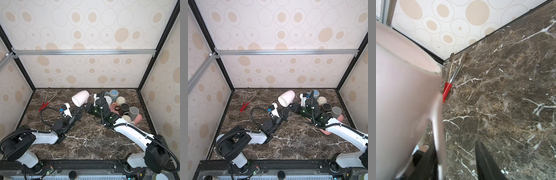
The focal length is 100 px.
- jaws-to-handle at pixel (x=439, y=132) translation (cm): left 1.2, up 2.6 and back 0.7
